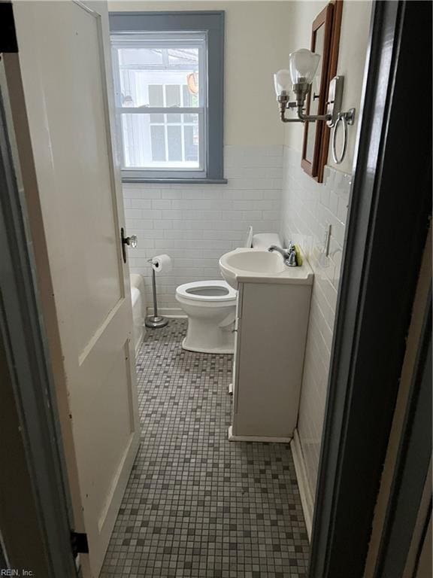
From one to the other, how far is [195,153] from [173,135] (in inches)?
8.5

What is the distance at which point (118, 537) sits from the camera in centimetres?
158

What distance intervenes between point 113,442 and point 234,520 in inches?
23.5

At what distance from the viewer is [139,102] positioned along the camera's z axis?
305cm

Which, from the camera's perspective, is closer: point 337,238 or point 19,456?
point 19,456

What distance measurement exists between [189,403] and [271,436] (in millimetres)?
538

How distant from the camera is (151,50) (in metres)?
2.94

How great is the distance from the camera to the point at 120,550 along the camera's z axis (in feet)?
5.03

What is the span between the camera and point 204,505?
1.73 m

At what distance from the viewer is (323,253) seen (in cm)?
158

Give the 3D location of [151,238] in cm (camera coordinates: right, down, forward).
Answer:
(-52, -40, 326)

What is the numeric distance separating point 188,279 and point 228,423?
4.75 feet

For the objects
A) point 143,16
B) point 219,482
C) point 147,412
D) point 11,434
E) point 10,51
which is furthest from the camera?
point 143,16

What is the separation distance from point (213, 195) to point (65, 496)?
2.40 meters

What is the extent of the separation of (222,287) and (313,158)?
58.2 inches

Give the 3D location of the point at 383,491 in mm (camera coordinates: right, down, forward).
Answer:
(427, 517, 1033)

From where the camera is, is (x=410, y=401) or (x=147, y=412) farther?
(x=147, y=412)

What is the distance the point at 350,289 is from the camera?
38.1 inches

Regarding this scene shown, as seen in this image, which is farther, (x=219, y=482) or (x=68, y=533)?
(x=219, y=482)

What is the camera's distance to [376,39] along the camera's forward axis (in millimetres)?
799

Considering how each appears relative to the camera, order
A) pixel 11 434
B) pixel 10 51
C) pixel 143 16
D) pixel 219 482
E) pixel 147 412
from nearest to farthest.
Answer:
pixel 10 51
pixel 11 434
pixel 219 482
pixel 147 412
pixel 143 16

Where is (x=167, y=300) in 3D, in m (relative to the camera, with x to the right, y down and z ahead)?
(-0.42, 0.10, 3.47)

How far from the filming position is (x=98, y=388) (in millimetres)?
1342
